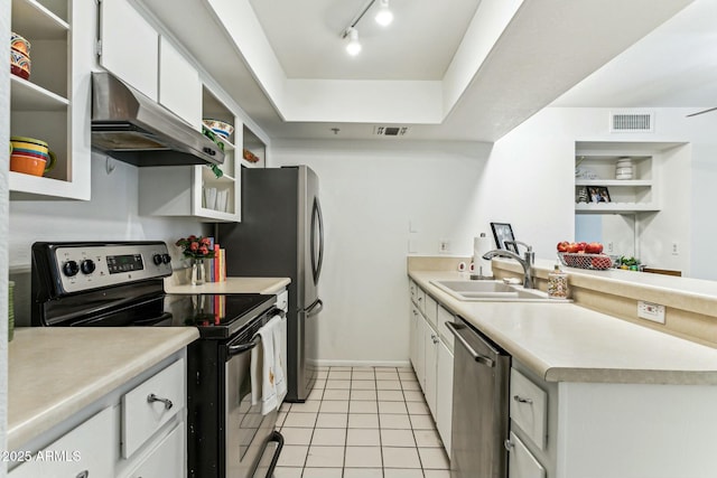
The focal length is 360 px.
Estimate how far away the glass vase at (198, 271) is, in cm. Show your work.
Opposite edges: (197, 258), (198, 285)
Physical span ≈ 17.1 cm
Span in pixels = √((198 - 197)² + (285 - 258)²) = 27 px
Depth = focal length · physical span / span in pixels = 360 · 17.1 / 27 = 228.0 cm
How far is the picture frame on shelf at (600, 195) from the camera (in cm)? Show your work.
Opposite edges: (587, 194), (609, 194)
Physical span ≈ 23.1 cm
Span in pixels = 609 - 587 = 22 px
Depth = focal length · physical span / span in pixels = 360 · 23.1 / 22 = 378.0 cm
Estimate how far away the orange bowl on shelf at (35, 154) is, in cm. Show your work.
Opposite edges: (10, 156), (55, 156)
Physical span ≈ 11.6 cm
Span in pixels = 55 - 10 = 45 px
Depth = focal length · physical span / span in pixels = 360 · 11.6 / 45 = 92.8 cm
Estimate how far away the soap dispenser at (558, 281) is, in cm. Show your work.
Opposite edges: (558, 264), (558, 298)
Physical span ≈ 17.0 cm
Span in pixels = 298 - 264 = 34 px
Depth = focal length · physical span / span in pixels = 360 · 17.0 / 34 = 180.0 cm
